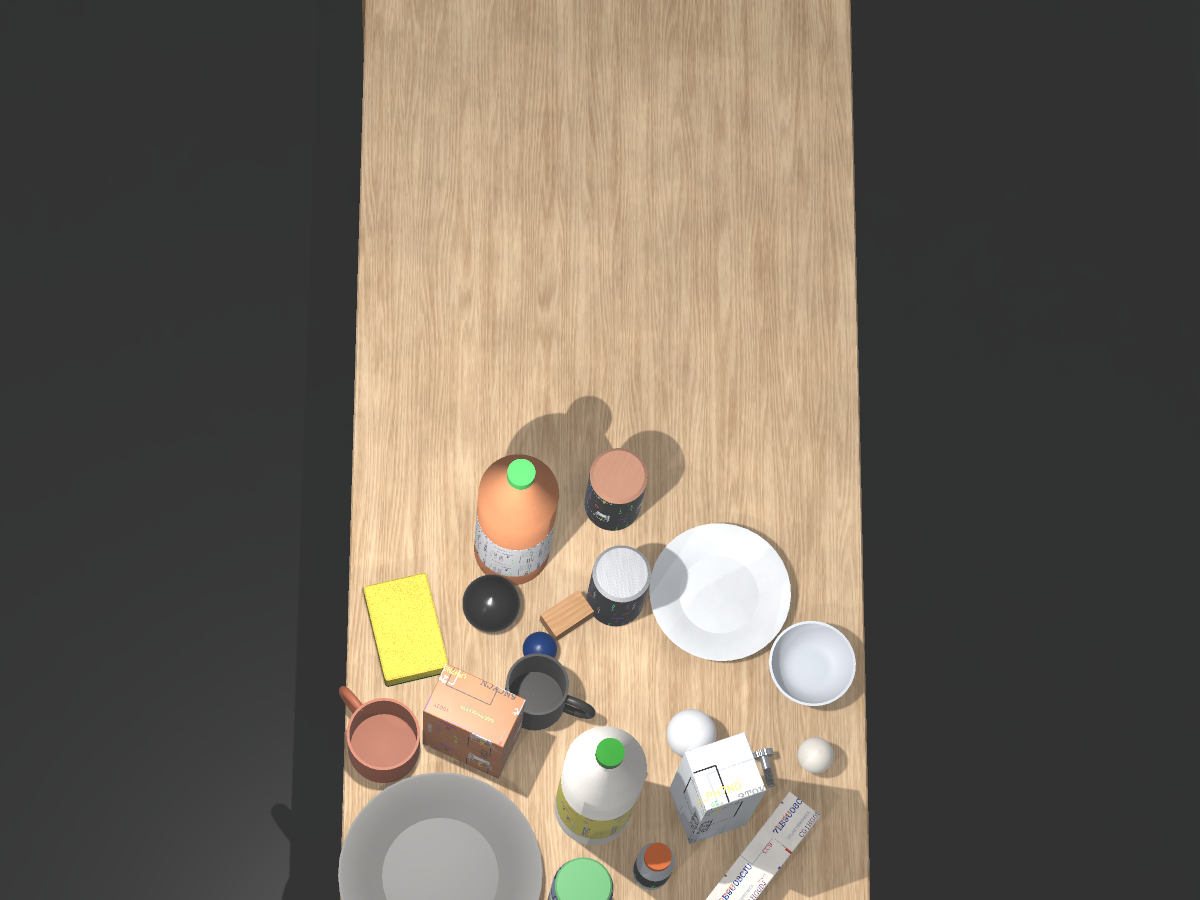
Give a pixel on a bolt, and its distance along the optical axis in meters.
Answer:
(765, 764), 3.542 meters

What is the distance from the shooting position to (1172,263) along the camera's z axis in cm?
474.4

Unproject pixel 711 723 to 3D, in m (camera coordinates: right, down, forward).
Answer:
(0.126, 0.310, 3.523)

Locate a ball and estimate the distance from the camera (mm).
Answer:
(690,731), 3507 mm

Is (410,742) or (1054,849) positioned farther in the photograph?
(1054,849)

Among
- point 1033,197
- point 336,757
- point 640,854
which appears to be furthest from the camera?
point 1033,197

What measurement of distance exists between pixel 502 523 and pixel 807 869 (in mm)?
543

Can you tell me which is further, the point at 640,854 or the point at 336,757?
the point at 336,757

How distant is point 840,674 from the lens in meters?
3.58

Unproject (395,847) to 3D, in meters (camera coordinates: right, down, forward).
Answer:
(-0.230, 0.447, 3.502)

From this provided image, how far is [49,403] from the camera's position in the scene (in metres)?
4.57

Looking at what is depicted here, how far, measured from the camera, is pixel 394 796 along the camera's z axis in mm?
3504

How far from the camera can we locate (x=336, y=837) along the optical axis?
14.473 feet

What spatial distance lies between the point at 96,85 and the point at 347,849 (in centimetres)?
166.7

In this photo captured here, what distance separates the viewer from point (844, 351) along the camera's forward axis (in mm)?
3711

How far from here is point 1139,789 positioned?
4.50 m

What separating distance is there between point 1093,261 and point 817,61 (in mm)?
1055

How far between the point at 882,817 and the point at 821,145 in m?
1.13

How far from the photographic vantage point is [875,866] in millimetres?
4445
